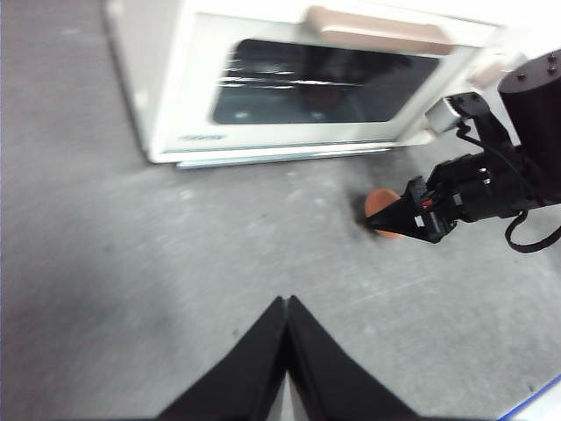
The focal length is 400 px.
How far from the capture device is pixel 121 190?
14.07 inches

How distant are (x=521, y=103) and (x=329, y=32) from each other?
0.493ft

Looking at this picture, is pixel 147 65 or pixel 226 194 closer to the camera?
pixel 147 65

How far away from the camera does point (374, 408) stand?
66mm

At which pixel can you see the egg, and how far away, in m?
(383, 204), 0.443 m

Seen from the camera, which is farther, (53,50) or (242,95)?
(53,50)

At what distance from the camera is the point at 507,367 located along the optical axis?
422 millimetres

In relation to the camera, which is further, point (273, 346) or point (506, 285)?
point (506, 285)

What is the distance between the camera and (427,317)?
417mm

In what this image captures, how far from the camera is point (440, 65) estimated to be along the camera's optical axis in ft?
1.313

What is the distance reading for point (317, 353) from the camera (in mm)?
84

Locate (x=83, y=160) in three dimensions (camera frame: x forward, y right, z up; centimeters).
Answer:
(35.9, -18.2, 4.6)

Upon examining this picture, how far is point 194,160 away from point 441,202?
240 mm

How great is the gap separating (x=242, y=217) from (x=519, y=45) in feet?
1.104

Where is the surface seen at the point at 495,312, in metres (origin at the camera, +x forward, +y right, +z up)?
(0.460, 0.240, -0.117)

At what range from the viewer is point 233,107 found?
0.336m

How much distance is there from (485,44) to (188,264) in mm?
350

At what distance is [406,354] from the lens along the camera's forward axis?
0.382m

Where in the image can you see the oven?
(298, 78)
